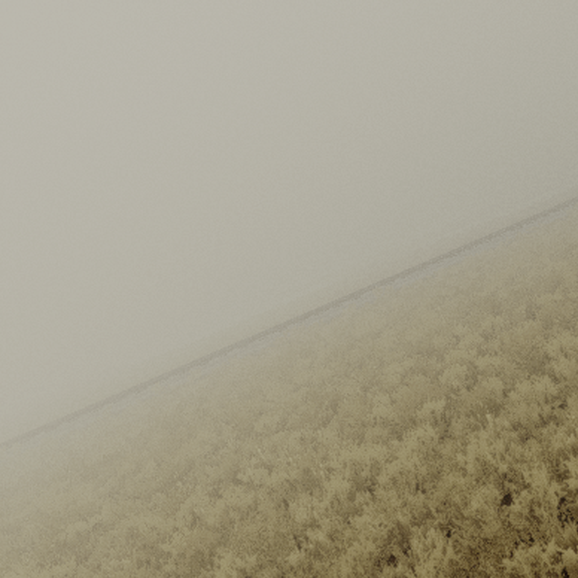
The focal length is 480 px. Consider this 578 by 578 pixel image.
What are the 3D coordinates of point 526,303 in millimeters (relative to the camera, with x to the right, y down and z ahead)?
(6251, 366, 11971)

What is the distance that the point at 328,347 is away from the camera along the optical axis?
56.6ft

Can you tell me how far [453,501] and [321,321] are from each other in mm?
18755

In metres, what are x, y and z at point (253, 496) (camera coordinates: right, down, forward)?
(-0.47, 3.15, 7.88)

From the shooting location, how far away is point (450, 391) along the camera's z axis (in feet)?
29.0

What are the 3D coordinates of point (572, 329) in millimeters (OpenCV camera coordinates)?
(5388, 774, 8611)

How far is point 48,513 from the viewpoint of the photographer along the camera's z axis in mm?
11559

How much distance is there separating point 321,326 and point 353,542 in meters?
18.5

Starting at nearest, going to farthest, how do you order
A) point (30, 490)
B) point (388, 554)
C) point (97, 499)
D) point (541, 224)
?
point (388, 554) → point (97, 499) → point (30, 490) → point (541, 224)

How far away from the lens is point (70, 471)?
15.1 m

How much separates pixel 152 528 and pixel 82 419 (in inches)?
719

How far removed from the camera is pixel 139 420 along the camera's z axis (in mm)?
20331

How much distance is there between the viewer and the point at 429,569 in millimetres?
4171

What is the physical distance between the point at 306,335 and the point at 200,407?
281 inches

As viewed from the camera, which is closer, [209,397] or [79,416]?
[209,397]

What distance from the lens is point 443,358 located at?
1106 cm

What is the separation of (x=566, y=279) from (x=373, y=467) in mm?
7257

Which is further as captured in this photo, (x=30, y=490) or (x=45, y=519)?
(x=30, y=490)

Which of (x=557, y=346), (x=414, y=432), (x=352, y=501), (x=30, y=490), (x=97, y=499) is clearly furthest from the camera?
(x=30, y=490)

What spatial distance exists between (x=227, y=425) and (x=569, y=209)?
23050 mm

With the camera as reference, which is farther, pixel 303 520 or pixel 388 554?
pixel 303 520

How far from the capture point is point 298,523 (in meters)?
6.66
